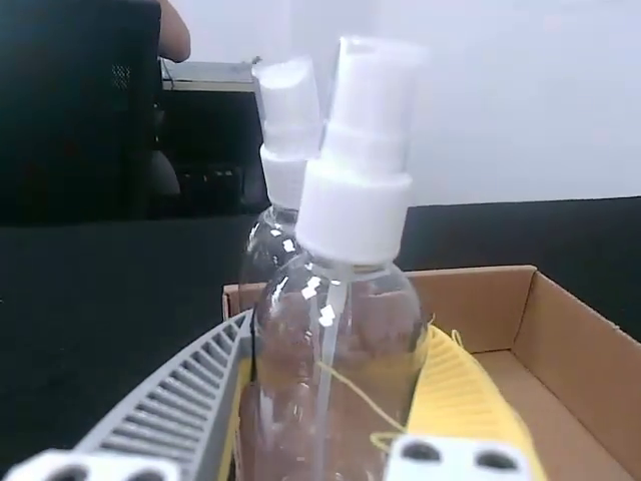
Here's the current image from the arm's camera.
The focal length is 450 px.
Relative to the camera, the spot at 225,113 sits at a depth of 1340 mm.
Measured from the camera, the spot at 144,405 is 88 mm away.
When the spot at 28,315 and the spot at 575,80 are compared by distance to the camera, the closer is the spot at 28,315.
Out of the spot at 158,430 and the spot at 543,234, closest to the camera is the spot at 158,430.
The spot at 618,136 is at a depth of 653 mm.
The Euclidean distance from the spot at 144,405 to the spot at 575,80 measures 807 mm.
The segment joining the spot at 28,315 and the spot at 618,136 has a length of 743 mm.
